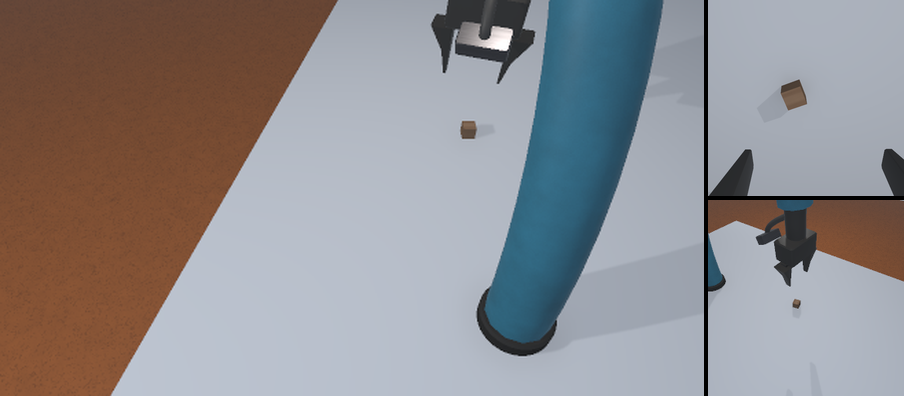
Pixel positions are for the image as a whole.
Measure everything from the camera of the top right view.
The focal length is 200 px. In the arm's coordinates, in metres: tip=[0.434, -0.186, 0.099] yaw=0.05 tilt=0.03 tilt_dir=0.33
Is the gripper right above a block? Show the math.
Block: at (793, 94)
Going straight down, the gripper lands at: (804, 86)
Gap right in the picture ≈ -0.012 m
Gap up in the picture ≈ 0.000 m
Picture right, in the arm's axes = (cos(yaw), sin(yaw)) = (cos(0.05), sin(0.05)) = (0.999, 0.050)
Picture up, in the arm's axes = (-sin(yaw), cos(yaw)) = (-0.050, 0.999)
Move = gap right × picture right + gap up × picture up = -0.012 × (0.999, 0.050) + 0.000 × (-0.050, 0.999) = (-0.012, -0.001) m
Goal = tip + move = (0.434, -0.186) + (-0.012, -0.001) = (0.422, -0.187) m
Distance to move = √((-0.012)² + (-0.001)²) = 0.012 m
Lined up (within 0.02 m)? 0.012 < 0.02, so yes
